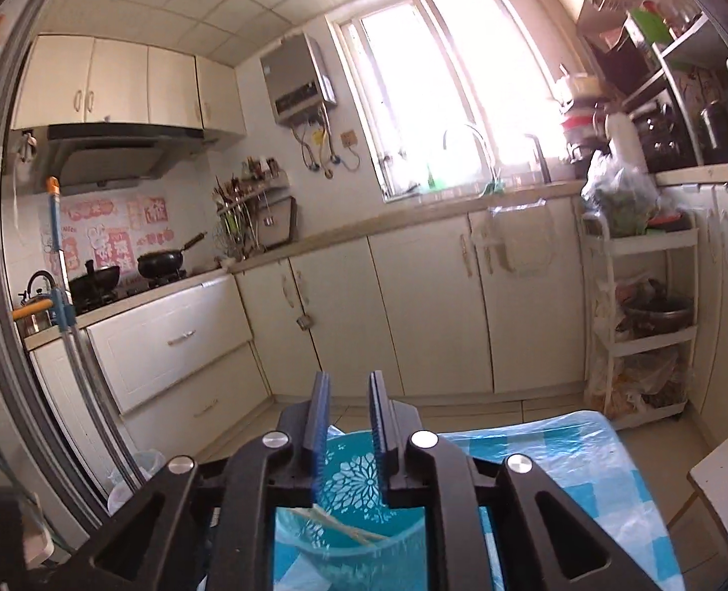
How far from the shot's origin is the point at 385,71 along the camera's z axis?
4.663ft

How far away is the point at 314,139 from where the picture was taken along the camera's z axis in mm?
1597

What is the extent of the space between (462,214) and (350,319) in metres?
0.58

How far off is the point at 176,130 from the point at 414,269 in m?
1.35

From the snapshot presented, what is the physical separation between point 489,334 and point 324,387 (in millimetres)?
1019

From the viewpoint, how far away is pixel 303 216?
1.76 m

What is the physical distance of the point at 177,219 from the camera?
65.95 inches

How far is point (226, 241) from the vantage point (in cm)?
183.3

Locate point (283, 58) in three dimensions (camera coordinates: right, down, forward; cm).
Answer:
(-45.0, -140.0, 136.0)

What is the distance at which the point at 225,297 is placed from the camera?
1.31m

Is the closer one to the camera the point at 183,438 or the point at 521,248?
the point at 521,248

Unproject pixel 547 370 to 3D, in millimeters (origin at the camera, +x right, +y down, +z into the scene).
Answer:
(675, 268, 957)

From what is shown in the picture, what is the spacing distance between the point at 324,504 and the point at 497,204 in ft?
3.07

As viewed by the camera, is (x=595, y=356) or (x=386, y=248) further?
(x=386, y=248)

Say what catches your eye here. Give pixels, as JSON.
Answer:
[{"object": "white rack", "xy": [646, 317]}, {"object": "basket", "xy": [350, 547]}]

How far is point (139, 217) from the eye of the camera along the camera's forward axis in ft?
4.66

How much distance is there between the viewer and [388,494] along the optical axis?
0.07 meters

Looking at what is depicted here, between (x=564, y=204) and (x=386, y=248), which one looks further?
(x=386, y=248)
